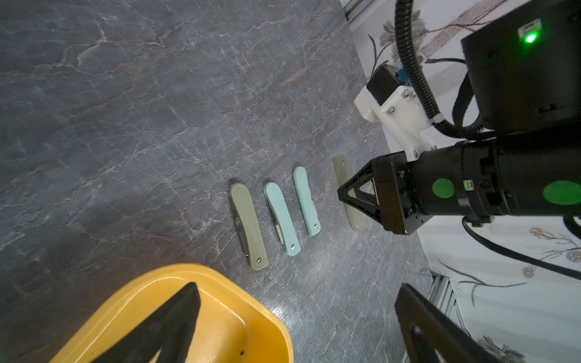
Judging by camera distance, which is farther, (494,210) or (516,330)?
(516,330)

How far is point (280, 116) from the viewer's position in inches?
11.93

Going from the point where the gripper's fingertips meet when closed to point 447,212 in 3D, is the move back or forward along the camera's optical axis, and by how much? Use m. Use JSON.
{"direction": "forward", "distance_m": 0.071}

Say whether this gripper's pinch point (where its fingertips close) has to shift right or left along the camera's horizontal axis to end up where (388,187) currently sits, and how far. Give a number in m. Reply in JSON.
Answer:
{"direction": "right", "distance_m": 0.081}

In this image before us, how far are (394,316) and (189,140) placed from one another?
47.3 centimetres

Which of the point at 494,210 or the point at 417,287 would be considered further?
the point at 417,287

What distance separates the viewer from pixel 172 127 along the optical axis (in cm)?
21.1

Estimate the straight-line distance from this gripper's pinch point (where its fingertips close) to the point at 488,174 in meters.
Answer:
0.15

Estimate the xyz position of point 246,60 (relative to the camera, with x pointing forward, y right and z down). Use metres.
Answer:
(0.280, -0.067, -0.153)

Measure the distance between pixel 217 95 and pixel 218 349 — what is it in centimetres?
26.0

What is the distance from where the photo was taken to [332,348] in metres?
0.30

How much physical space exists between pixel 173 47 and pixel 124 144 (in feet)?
0.38

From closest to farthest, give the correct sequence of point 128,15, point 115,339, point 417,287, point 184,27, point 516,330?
1. point 115,339
2. point 128,15
3. point 184,27
4. point 417,287
5. point 516,330

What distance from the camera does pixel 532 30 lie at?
99mm

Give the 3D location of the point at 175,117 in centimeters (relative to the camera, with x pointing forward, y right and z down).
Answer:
(21.4, -12.6, -6.1)

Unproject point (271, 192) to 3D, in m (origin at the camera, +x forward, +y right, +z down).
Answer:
(0.267, -0.030, 0.016)

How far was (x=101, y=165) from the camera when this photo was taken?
0.17m

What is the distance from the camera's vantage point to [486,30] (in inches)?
4.39

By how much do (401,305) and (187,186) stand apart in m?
0.20

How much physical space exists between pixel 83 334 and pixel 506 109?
27.0cm

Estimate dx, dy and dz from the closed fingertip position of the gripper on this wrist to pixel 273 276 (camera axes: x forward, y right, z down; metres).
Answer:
(0.163, -0.027, 0.065)

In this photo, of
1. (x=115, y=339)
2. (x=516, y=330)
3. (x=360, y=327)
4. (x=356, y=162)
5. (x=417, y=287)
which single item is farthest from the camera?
(x=516, y=330)

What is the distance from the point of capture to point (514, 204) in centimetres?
13.2

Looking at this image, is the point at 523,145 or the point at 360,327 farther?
the point at 360,327

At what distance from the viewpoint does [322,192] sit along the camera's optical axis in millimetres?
335

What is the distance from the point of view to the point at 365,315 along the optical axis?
1.160 feet

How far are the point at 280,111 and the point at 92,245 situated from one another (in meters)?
0.25
